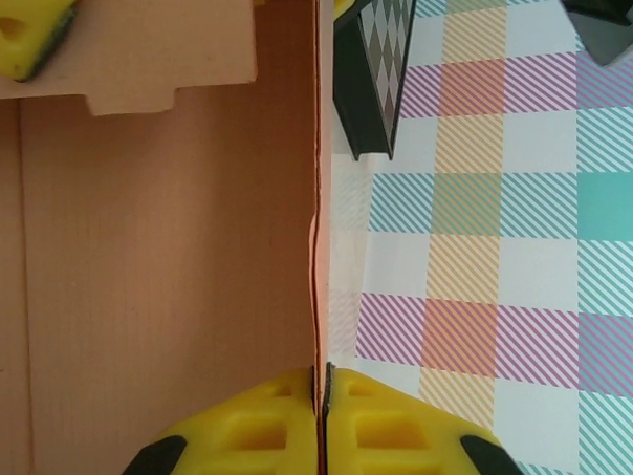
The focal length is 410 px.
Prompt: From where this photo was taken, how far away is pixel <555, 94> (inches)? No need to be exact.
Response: 21

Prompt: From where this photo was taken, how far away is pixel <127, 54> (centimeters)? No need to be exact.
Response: 8

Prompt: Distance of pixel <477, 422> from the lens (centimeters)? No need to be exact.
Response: 49

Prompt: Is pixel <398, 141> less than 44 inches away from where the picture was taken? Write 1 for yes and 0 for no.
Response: 1

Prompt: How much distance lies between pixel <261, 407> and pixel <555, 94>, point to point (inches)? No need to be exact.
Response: 24

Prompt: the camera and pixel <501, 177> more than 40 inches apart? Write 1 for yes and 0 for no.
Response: 0

